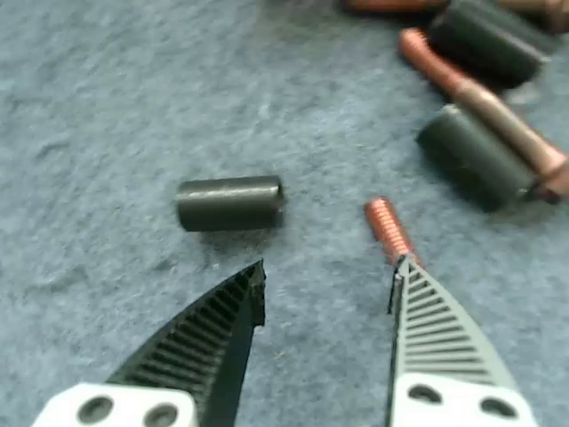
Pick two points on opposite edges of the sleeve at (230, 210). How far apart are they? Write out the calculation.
True size ≈ 1.7 cm
Edges: (228, 178), (232, 229)
Size in the image = √((232 - 228)² + (229 - 178)²) = 51 px
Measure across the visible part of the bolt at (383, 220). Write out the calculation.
True size ≈ 2.1 cm
Edges: (372, 199), (401, 255)
Size in the image = √((401 - 372)² + (255 - 199)²) = 63 px
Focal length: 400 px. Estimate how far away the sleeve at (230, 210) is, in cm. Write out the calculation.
Depth = focal length × true size / size in the image = 400 × 1.7 / 51 = 13.3 cm
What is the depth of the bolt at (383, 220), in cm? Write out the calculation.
Depth = focal length × true size / size in the image = 400 × 2.1 / 63 = 13.3 cm
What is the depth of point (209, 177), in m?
0.150
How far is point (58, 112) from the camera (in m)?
0.165
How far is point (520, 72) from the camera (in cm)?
12.4
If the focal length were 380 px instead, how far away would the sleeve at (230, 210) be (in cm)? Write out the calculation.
Depth = focal length × true size / size in the image = 380 × 1.7 / 51 = 12.7 cm
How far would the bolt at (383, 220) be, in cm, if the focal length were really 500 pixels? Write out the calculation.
Depth = focal length × true size / size in the image = 500 × 2.1 / 63 = 16.7 cm
